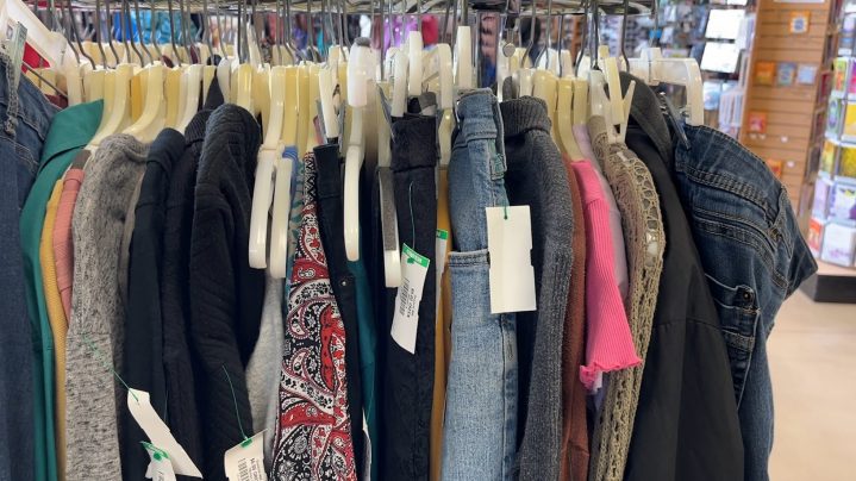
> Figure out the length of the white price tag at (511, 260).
roughly 8.9 cm
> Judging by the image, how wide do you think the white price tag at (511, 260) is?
roughly 3.4 cm
